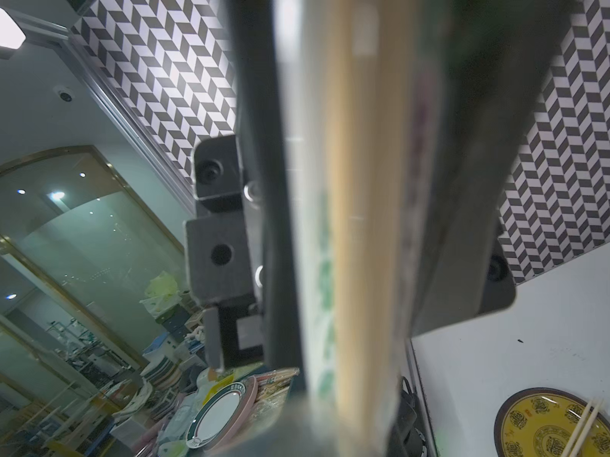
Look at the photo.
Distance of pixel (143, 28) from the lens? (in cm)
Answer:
53.5
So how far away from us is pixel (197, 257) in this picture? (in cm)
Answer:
8.7
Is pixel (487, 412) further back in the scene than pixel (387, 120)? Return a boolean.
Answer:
True
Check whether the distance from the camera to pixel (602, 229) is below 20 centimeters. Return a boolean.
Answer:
False
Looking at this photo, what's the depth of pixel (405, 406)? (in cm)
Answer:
42.0
